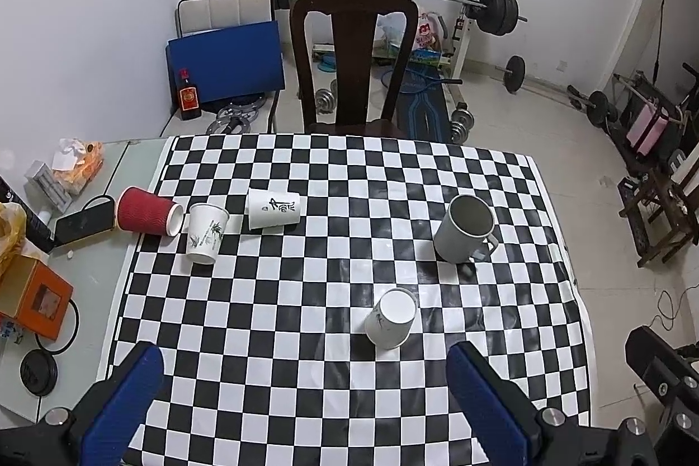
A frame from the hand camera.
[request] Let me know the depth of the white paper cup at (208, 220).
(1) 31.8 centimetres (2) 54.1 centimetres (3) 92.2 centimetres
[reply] 2
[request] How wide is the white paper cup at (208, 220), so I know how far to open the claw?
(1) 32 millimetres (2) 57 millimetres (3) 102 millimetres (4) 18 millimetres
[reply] 2
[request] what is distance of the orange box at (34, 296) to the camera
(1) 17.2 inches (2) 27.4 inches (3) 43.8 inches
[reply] 1
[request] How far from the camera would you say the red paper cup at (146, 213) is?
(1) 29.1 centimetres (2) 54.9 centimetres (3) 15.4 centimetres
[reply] 2
